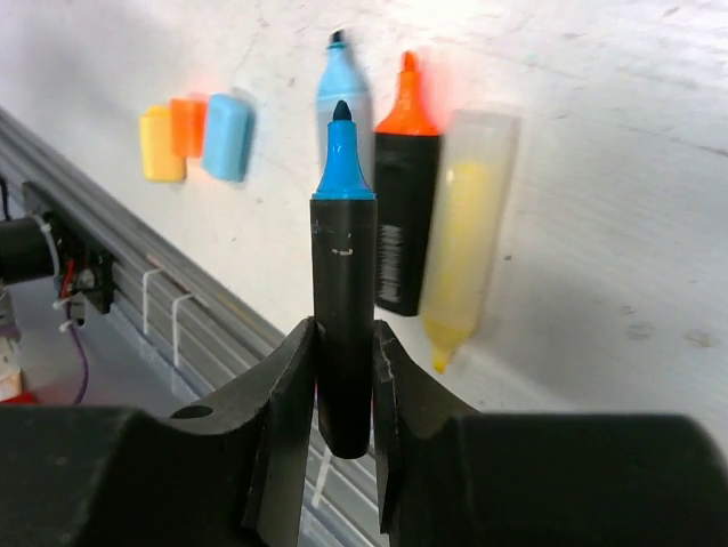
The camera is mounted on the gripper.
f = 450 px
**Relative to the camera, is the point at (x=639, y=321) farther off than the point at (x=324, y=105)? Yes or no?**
no

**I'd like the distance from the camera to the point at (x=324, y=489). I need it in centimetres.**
27.7 cm

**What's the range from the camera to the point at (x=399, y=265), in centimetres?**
18.0 cm

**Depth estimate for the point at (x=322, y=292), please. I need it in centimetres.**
12.1 cm

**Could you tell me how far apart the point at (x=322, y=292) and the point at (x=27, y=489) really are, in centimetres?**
9.2 cm

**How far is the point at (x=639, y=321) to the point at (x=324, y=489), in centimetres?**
21.4 cm

